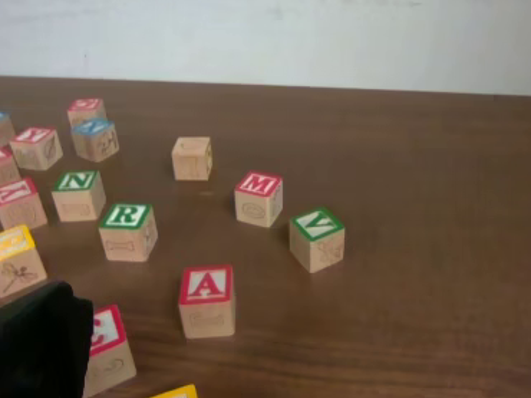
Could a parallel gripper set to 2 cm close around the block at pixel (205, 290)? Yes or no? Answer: no
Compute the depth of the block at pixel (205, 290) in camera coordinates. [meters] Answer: 0.280 m
